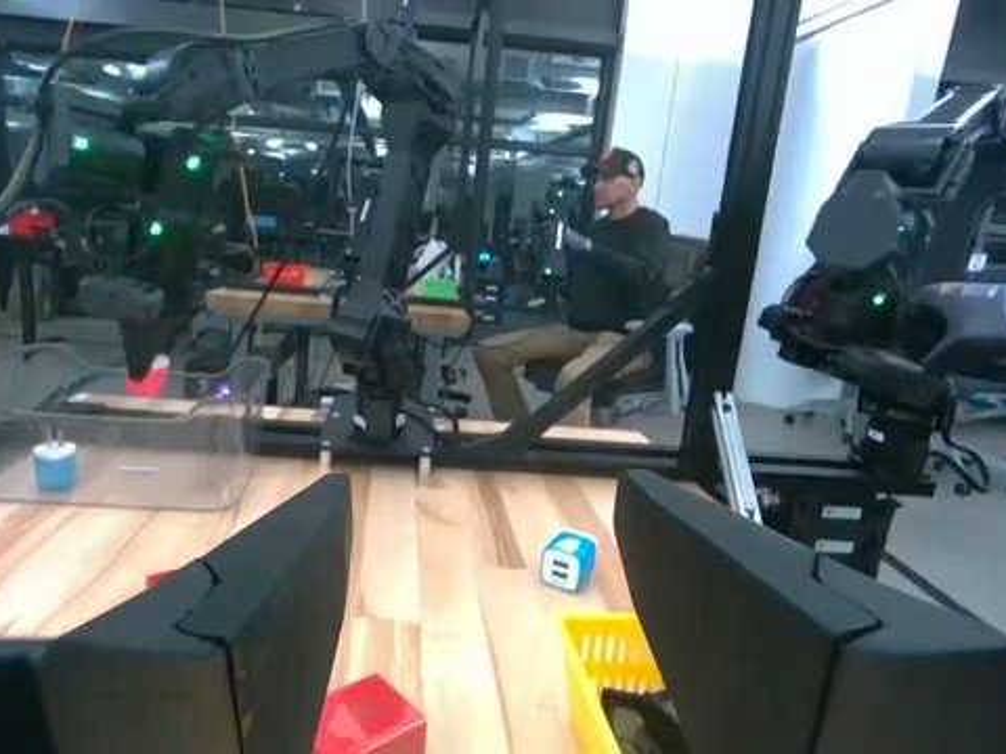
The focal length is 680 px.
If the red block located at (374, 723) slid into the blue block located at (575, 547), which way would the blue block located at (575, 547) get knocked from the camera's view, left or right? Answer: right
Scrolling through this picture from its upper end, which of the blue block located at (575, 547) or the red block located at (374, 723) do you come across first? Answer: the blue block
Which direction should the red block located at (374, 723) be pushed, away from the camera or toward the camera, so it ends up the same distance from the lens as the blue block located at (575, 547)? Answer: away from the camera
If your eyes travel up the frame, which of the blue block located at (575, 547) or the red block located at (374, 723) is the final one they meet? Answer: the blue block
